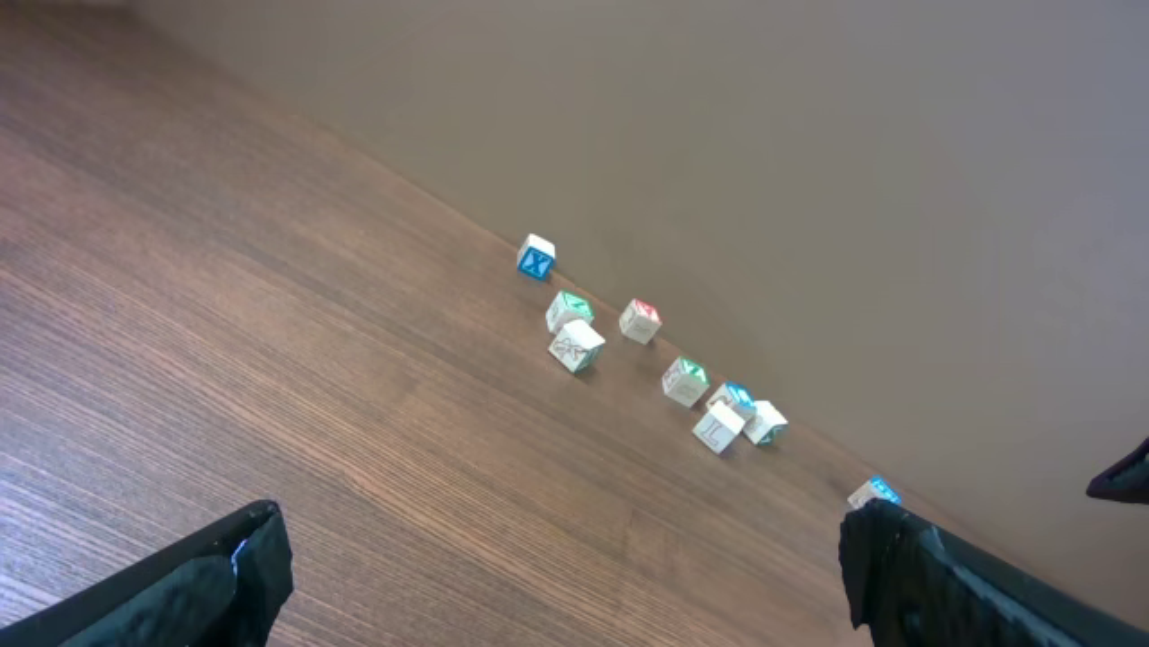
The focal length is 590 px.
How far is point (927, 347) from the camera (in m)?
0.61
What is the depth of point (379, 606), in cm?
24.9
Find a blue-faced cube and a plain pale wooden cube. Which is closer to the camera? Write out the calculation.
Blue-faced cube: pixel (535, 252), depth ≈ 58.4 cm
Plain pale wooden cube: pixel (720, 425), depth ≈ 50.3 cm
Compare the depths: 50.3 < 58.4
Closer: plain pale wooden cube
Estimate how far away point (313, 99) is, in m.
0.61
